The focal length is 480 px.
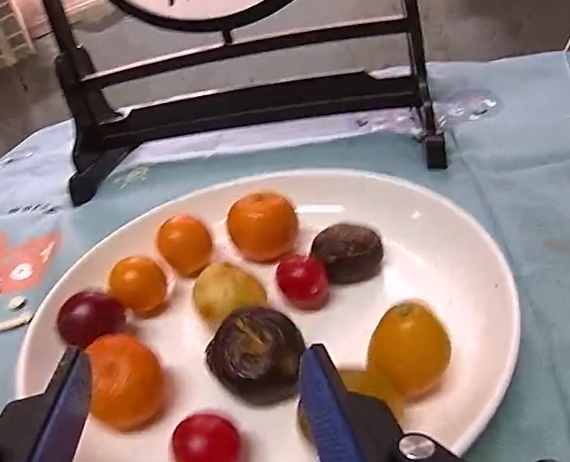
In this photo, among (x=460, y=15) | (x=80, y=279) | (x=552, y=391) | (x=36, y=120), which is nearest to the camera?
(x=552, y=391)

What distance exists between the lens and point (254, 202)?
292mm

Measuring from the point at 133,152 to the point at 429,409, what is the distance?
44.2 centimetres

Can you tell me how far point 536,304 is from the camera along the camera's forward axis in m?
0.222

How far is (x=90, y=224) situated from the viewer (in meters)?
0.383

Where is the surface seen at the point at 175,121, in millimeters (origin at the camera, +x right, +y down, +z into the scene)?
(-109, -112, 466)

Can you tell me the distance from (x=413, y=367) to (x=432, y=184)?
20.7 cm

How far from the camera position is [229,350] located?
20.9 centimetres

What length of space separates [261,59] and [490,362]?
97.0cm

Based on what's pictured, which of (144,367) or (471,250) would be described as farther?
(471,250)

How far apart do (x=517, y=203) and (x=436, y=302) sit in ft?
0.363

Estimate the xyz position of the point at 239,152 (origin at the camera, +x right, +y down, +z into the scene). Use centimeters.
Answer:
(-4.4, -7.7, 46.2)

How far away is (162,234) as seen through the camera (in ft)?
0.956

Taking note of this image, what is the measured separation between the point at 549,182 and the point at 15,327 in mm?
394

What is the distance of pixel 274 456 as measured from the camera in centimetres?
18.6

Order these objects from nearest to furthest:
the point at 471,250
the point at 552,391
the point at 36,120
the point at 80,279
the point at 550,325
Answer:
the point at 552,391 < the point at 550,325 < the point at 471,250 < the point at 80,279 < the point at 36,120

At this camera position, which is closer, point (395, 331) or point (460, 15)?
point (395, 331)

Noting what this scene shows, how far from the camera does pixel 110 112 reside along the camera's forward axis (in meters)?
0.505

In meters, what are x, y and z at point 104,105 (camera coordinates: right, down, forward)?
(-0.199, -0.143, 0.495)

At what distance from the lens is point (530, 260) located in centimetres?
24.9

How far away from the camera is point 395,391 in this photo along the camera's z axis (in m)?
0.175

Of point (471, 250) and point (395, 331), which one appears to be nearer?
point (395, 331)

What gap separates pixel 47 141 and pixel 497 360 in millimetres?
662
